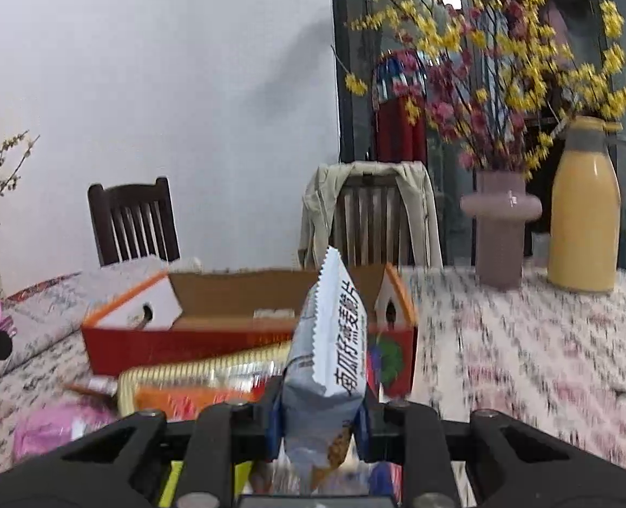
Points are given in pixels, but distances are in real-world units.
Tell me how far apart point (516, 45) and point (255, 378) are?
0.53 m

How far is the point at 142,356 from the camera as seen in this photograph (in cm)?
35.0

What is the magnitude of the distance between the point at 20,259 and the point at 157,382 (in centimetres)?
75.3

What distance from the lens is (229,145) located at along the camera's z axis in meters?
2.00

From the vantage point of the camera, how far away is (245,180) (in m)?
2.05

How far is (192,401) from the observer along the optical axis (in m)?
0.29

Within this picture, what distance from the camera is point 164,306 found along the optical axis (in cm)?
53.3

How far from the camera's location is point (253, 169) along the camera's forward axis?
204.9 centimetres

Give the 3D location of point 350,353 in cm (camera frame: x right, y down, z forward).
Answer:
(1.1, 2.8, 11.3)

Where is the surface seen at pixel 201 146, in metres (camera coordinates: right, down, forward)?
(-0.505, -0.496, 1.737)

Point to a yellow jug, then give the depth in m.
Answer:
(585, 220), 0.582 m

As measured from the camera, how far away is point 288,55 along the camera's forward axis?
1986 millimetres

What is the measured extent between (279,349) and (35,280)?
828 mm

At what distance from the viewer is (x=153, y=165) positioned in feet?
4.52

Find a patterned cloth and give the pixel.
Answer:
(533, 377)

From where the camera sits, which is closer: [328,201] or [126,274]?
[126,274]

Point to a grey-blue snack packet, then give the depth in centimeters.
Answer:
[330,350], 10.8 centimeters

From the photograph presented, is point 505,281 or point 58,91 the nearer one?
point 505,281

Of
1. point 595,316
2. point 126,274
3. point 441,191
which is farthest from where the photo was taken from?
point 441,191

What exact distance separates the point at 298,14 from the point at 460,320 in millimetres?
2041
